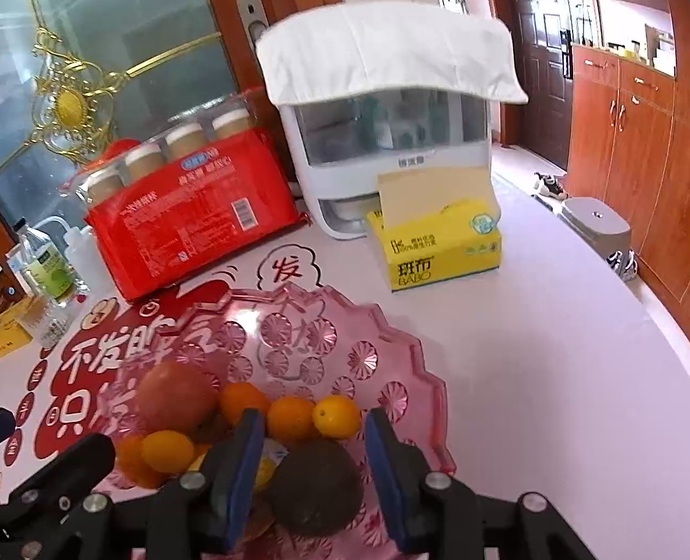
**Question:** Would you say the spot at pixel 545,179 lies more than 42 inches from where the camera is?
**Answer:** Yes.

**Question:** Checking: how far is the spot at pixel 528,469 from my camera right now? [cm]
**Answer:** 19.4 centimeters from the camera.

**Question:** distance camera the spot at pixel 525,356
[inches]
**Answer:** It's roughly 10.6 inches from the lens.

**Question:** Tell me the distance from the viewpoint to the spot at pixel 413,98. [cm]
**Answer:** The camera is 34.4 centimeters from the spot at pixel 413,98.

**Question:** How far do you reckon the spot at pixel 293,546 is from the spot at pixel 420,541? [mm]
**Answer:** ~180 millimeters

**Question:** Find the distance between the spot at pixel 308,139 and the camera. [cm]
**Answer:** Maybe 34.8 centimeters.

